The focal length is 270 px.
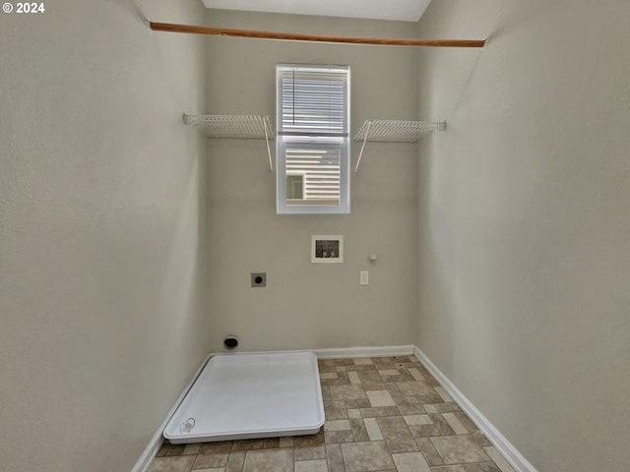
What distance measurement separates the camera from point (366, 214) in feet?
7.66

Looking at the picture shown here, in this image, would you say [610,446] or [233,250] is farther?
[233,250]

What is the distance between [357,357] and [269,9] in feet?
9.67

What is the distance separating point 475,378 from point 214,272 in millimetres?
1957

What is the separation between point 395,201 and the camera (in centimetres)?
235

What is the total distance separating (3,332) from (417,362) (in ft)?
7.91

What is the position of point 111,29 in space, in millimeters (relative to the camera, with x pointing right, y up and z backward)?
(-778, 789, -1042)

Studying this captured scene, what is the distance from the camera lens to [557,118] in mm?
1066

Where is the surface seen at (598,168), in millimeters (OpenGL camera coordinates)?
(965, 230, -928)

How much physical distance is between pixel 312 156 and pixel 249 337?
1623mm

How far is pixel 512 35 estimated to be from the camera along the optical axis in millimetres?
1285

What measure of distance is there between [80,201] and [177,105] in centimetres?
102

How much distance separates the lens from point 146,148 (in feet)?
4.23

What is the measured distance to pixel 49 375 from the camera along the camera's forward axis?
0.78 m

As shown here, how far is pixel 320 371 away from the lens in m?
2.13

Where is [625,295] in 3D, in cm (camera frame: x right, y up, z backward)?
(98, -19, -86)

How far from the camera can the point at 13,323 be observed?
68 centimetres

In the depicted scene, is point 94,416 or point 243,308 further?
point 243,308

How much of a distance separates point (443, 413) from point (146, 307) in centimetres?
177

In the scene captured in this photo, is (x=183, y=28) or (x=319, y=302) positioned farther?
(x=319, y=302)

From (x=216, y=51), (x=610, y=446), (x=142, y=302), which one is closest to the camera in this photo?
(x=610, y=446)

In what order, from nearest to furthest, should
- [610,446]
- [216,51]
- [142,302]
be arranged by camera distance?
[610,446]
[142,302]
[216,51]

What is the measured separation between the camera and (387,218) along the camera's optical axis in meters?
2.35
